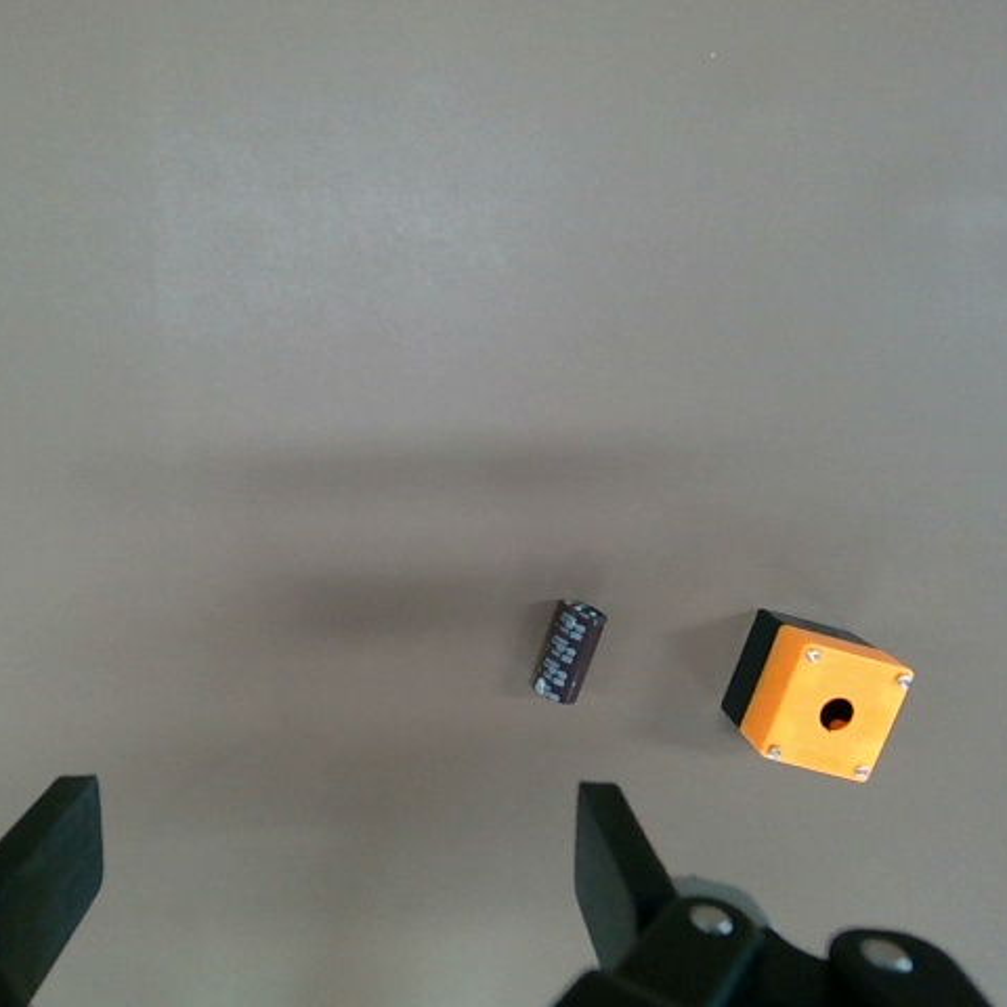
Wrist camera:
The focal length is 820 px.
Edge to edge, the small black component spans 3.2 cm.
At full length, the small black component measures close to 6.8 cm.
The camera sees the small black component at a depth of 52.1 cm.
